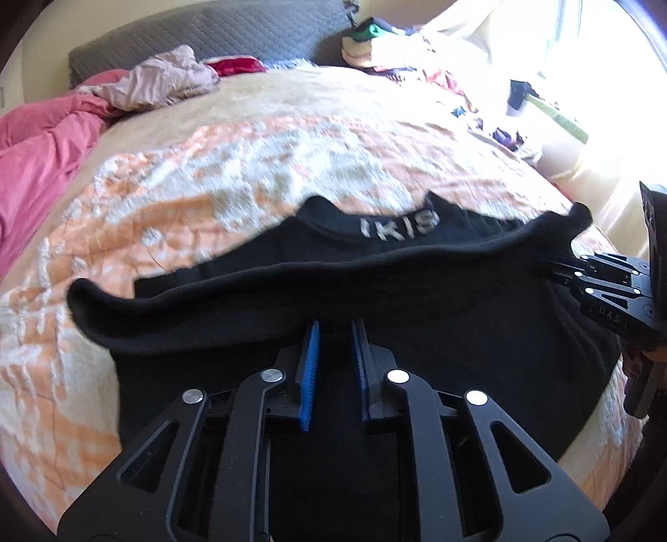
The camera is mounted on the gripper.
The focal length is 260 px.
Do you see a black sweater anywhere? Yes
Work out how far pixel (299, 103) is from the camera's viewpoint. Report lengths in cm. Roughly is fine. 55
